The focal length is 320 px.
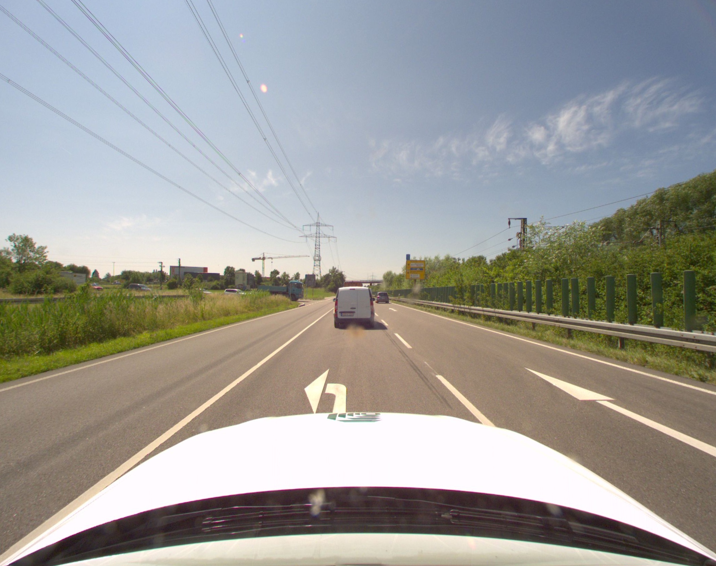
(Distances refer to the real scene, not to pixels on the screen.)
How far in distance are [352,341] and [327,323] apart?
20.2ft

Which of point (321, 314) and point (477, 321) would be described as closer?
point (477, 321)

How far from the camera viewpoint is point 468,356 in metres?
7.64

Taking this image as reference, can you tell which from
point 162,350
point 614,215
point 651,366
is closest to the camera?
point 651,366

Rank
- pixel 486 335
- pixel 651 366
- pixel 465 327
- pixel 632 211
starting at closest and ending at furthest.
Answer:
1. pixel 651 366
2. pixel 486 335
3. pixel 465 327
4. pixel 632 211

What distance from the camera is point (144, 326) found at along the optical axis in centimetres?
1275

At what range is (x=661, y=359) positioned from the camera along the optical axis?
682 cm

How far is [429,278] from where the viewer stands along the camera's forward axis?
39.6 m

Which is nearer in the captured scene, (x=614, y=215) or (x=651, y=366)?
(x=651, y=366)

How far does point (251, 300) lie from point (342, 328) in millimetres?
18194

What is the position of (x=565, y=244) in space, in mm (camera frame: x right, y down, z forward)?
(10791, -1973, 17266)

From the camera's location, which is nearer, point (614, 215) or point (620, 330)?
point (620, 330)

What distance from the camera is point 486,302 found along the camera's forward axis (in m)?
16.5

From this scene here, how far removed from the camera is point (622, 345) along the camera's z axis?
8.38m

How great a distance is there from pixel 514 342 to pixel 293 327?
8.86 metres

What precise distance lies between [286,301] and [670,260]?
116ft

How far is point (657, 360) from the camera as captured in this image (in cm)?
681

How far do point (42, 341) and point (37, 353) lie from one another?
0.38 meters

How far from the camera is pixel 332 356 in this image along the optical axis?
7.83 m

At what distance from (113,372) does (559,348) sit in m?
10.4

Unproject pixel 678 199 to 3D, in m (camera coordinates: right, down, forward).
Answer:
(44.92, -11.49, 47.15)

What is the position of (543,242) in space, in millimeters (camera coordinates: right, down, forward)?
(9620, -2089, 17231)

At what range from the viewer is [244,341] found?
10.2 meters
